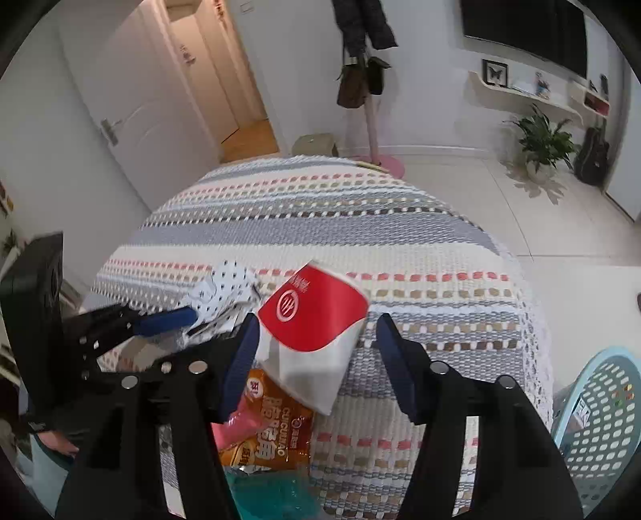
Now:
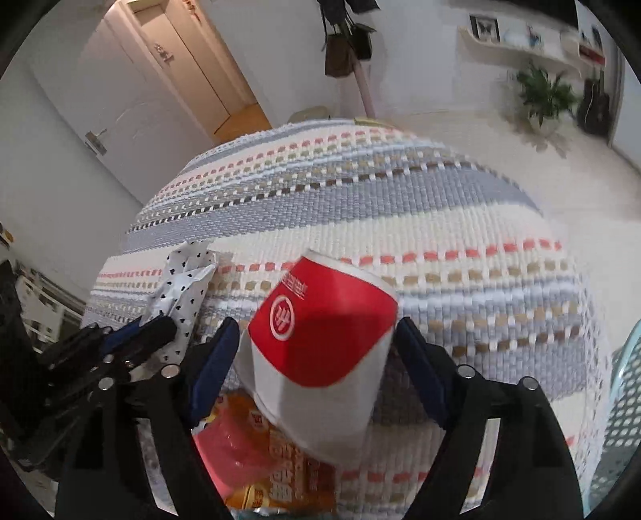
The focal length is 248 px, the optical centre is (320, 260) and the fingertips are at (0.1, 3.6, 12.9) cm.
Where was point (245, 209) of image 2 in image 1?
[258, 224]
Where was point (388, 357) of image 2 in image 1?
[356, 344]
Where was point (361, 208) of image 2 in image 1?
[351, 236]
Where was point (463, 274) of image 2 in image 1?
[422, 292]
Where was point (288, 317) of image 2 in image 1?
[293, 304]
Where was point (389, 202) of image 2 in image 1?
[373, 234]
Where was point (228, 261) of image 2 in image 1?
[241, 264]
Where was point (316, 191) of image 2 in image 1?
[318, 219]
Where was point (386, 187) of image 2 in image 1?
[373, 222]
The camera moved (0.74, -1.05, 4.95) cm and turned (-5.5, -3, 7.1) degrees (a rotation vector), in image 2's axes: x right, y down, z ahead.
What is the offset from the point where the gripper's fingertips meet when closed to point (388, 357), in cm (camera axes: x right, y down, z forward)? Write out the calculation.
Match in image 1: (356, 344)
Lens distortion: too large to triangulate
Depth by eye ≈ 11.6 cm
Right of the camera ≈ 3.5 cm
Down from the camera ≈ 5.0 cm
Offset = (right, down, depth) - fingertips = (3.5, 5.0, 11.6) - (0.1, 3.6, 12.9) = (3.4, 1.4, -1.3) cm
Is that point where the fingertips would close? maybe
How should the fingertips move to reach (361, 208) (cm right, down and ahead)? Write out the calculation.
Match in image 1: (351, 236)
Lens distortion: small
Corrected for the turn = (351, 236) rotated by (5.5, 3, -7.1) degrees = (360, 207)
Disparity in x = 360 - 361 = -1 px, too small to triangulate
Depth by eye ≈ 16.3 cm
Right of the camera = (x - centre x) × depth / focal length = (361 - 320) × 16.3 / 248 = 2.7 cm
Down from the camera = (y - centre y) × depth / focal length = (208 - 260) × 16.3 / 248 = -3.4 cm
Offset = (right, down, depth) - fingertips = (2.7, -3.4, 16.3) - (0.1, 3.6, 12.9) = (2.6, -7.0, 3.4) cm
Is that point where the fingertips would close? no
